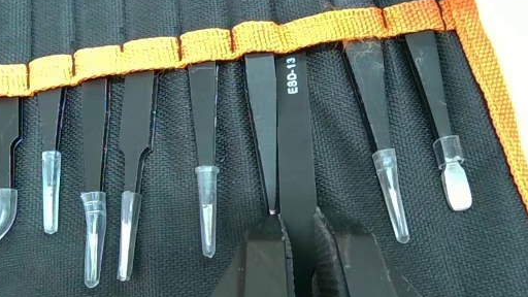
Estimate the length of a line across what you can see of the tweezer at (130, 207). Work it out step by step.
Physical span ≈ 6.0 cm
Edges: (124, 281), (142, 72)
Span in the image = √((142 - 124)² + (281 - 72)²) = 210 px
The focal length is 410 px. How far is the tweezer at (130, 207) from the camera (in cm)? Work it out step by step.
Distance = focal length × physical span / span in the image = 410 × 6.0 / 210 = 11.7 cm
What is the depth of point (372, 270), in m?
0.07
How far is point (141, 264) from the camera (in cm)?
10.9
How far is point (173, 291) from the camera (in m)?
0.11
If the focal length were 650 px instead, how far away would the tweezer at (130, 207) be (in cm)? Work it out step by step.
Distance = focal length × physical span / span in the image = 650 × 6.0 / 210 = 18.6 cm
